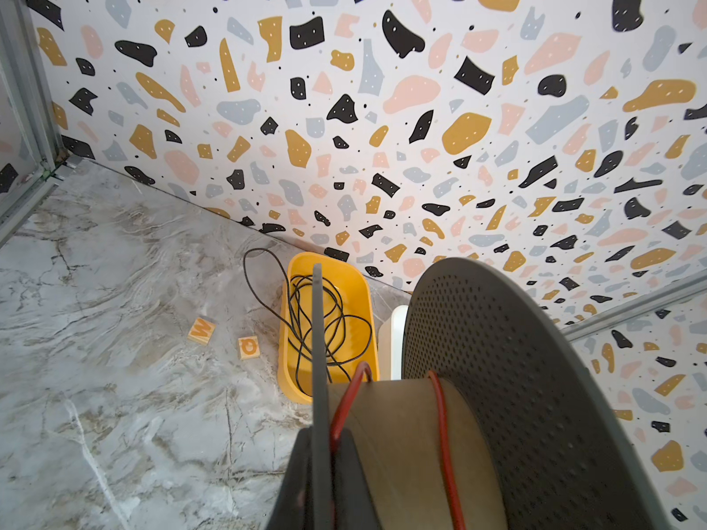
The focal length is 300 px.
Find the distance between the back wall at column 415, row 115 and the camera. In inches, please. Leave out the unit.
17.4
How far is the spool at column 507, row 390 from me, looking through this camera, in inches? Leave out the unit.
3.8
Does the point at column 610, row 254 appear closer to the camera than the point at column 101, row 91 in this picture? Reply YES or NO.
NO.
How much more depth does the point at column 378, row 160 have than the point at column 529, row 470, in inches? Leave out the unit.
16.1
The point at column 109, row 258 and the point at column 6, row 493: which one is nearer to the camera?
point at column 6, row 493
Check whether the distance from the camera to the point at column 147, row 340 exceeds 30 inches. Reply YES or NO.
NO.
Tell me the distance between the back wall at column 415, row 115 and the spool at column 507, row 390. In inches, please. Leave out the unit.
16.5
